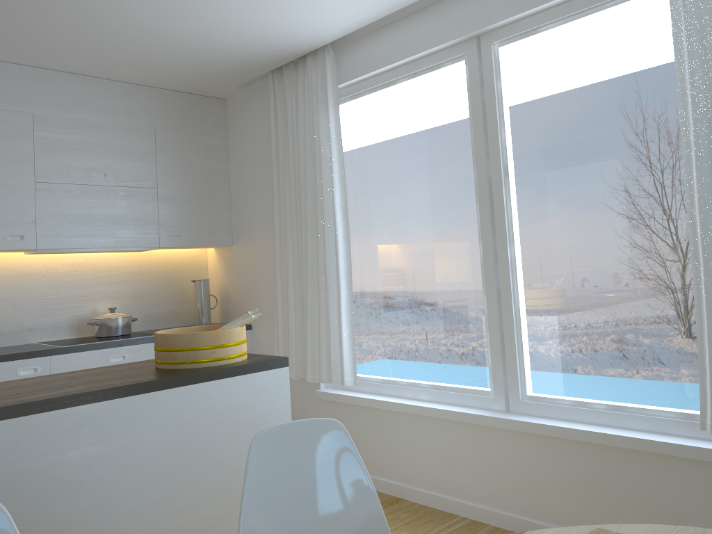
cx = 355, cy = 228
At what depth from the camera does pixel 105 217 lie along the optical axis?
4095mm

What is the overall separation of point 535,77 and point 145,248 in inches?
111

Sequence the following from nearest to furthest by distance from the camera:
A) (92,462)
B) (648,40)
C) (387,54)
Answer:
(92,462) < (648,40) < (387,54)

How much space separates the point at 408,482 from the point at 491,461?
605 millimetres

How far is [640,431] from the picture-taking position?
258cm

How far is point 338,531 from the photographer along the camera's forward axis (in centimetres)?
158

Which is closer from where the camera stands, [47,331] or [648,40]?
[648,40]

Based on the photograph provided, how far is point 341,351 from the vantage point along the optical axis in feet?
12.1

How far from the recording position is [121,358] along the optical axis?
12.8 ft

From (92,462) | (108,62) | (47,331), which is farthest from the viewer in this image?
(47,331)

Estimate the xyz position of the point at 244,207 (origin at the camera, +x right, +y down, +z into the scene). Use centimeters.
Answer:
(-84, -16, 464)

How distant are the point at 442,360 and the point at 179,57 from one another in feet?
8.06

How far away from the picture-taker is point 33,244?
12.4 ft

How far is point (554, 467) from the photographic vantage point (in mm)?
2802

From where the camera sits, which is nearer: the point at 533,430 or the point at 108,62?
the point at 533,430

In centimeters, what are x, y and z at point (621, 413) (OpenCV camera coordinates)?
(114, 80, 264)

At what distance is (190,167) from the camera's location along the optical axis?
4.57 metres

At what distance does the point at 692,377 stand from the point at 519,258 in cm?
91

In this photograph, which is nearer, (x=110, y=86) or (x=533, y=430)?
(x=533, y=430)

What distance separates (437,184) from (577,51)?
100 cm

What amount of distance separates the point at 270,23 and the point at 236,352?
6.26 feet

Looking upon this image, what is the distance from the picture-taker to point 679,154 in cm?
251

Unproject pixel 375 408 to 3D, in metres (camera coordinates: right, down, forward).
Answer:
(0.12, 1.06, 3.63)
